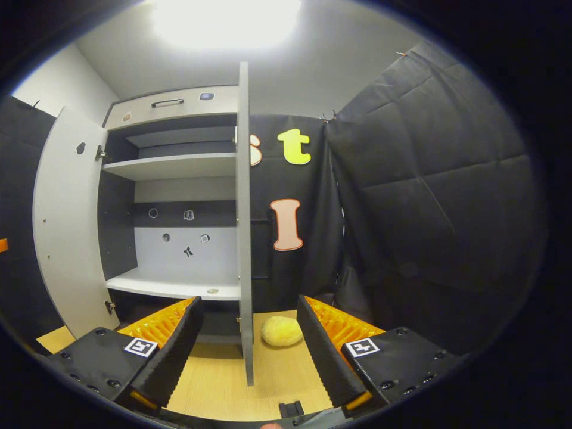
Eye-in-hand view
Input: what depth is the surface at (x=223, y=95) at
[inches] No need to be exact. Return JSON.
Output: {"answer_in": 15}
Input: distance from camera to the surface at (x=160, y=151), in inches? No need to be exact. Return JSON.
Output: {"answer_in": 21}
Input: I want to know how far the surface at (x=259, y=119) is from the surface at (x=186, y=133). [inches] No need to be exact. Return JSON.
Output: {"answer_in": 18}
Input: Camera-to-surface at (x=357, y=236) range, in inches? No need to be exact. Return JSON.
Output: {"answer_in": 30}
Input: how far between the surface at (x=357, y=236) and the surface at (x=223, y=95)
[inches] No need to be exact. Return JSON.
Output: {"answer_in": 29}
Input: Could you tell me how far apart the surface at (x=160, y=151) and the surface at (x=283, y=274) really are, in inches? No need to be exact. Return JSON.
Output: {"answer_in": 29}
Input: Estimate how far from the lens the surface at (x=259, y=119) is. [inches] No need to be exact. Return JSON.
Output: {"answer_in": 33}
